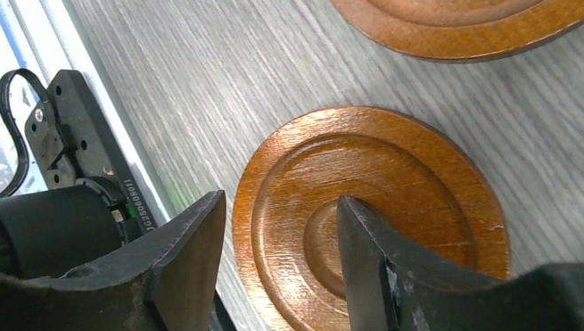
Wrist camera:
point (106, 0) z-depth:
22 cm
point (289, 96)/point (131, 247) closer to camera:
point (131, 247)
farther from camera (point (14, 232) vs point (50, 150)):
point (50, 150)
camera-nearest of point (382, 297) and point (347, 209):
point (382, 297)
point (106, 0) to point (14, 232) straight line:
13 cm
